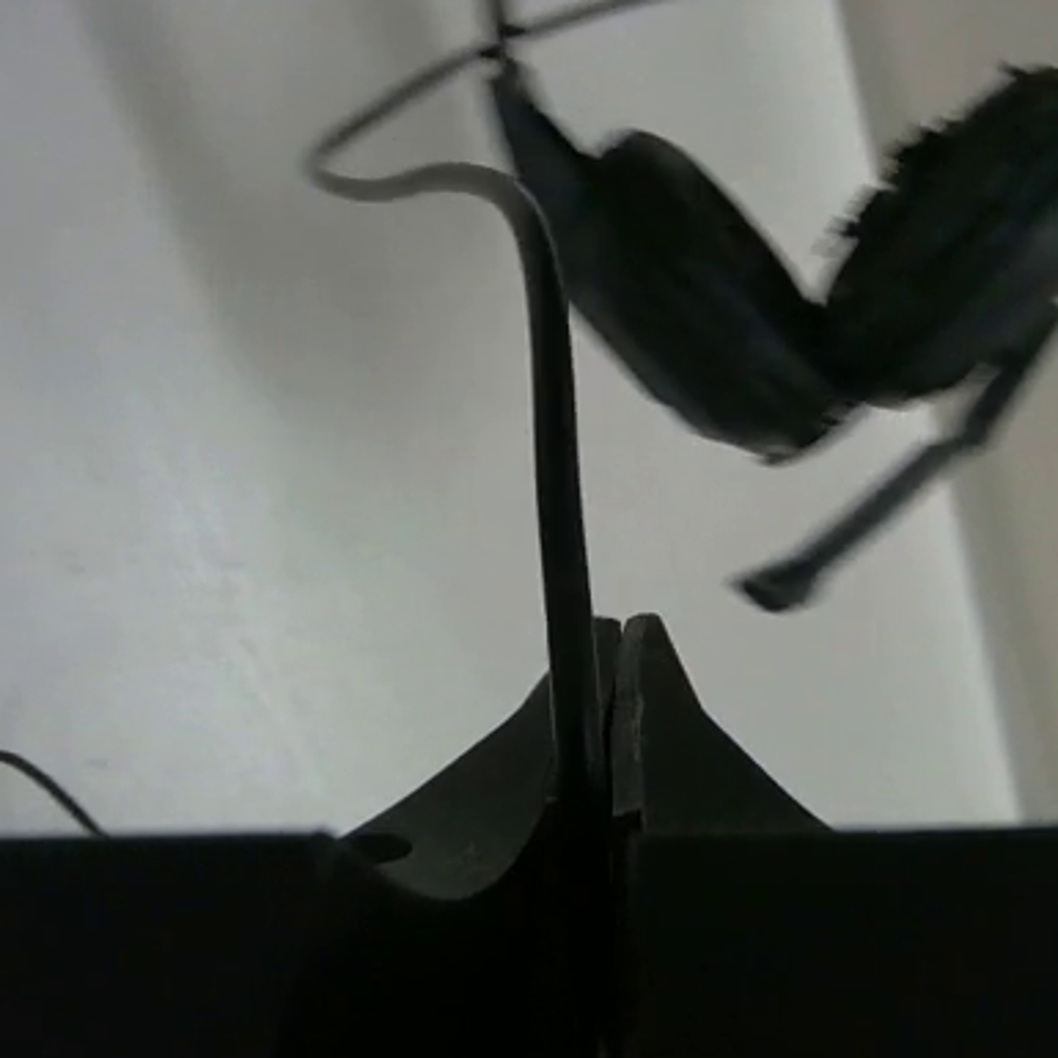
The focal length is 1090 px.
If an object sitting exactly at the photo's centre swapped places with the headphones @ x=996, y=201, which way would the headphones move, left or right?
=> left
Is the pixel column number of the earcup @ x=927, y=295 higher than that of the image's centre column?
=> yes
